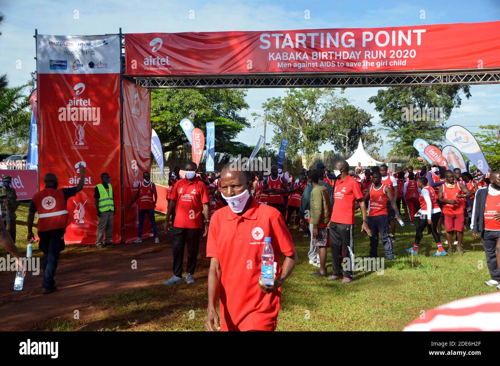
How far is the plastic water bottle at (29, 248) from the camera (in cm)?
874.2
